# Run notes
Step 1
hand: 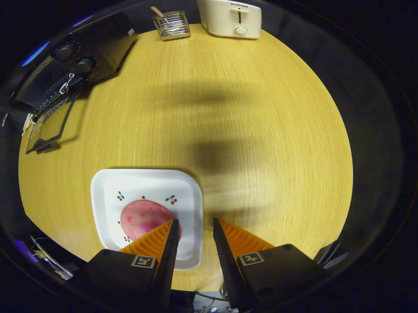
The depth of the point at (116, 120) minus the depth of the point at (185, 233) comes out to 2.8 centimeters.
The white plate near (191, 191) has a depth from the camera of 16.2 centimeters.
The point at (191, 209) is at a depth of 15.8 centimeters.
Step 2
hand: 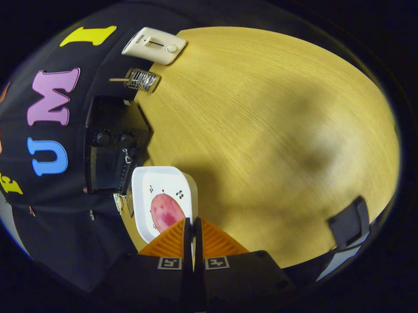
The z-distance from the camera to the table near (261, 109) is 21.2 centimeters.
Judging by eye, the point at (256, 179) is 21.2 centimeters from the camera.
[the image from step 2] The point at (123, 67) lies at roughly 47.4 centimeters from the camera.
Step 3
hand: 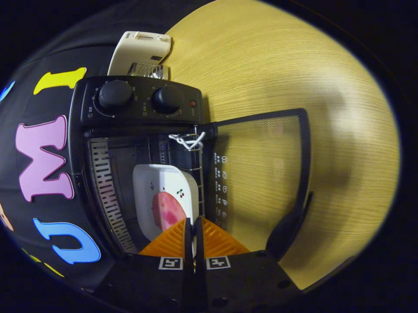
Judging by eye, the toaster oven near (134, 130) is 13.5 centimeters from the camera.
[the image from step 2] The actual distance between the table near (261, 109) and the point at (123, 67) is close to 69.8 centimeters.
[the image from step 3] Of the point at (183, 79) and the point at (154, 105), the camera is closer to the point at (154, 105).
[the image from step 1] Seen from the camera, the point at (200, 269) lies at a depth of 14.1 centimeters.
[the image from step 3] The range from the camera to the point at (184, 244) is 9.0 centimeters.
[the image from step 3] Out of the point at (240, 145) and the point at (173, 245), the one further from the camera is the point at (240, 145).
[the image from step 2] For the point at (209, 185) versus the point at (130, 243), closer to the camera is the point at (209, 185).
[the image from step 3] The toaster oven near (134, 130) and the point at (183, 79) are 23.4 centimeters apart.
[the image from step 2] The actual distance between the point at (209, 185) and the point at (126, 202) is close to 58.5 centimeters.
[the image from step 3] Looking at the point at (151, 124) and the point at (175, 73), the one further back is the point at (175, 73).
